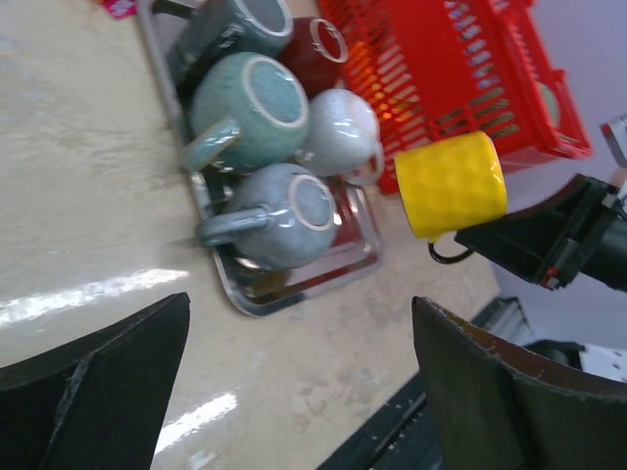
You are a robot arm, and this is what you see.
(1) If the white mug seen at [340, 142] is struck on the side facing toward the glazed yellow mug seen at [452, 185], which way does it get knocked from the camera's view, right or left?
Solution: Left
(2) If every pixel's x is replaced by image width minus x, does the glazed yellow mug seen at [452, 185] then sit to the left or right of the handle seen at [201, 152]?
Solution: Left
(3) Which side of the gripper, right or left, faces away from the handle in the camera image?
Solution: Right
